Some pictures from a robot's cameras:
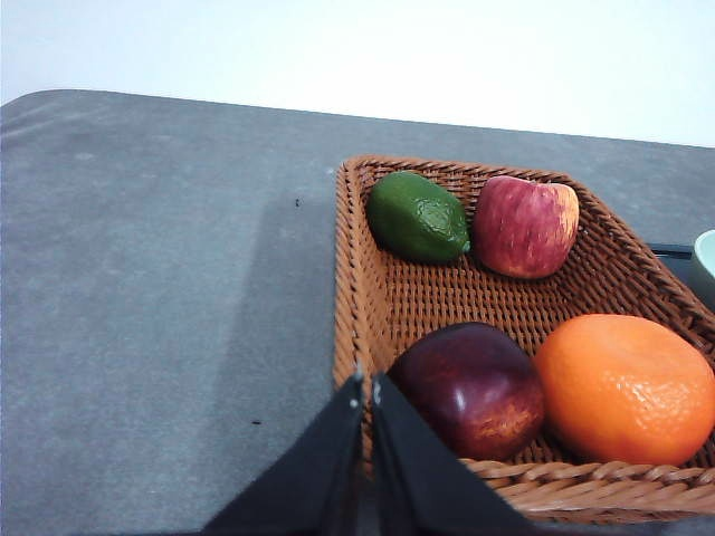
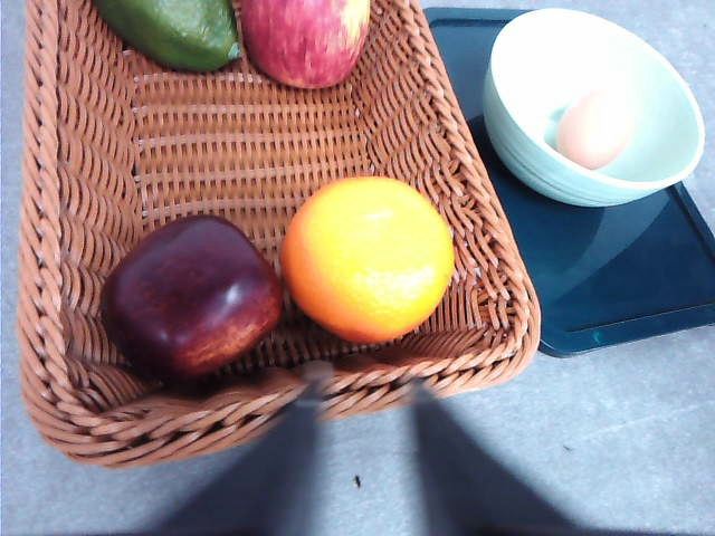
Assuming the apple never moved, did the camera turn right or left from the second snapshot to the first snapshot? Left.
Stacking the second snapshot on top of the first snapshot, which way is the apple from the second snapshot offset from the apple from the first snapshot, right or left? Left.
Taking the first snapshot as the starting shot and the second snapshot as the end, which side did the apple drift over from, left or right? Right.
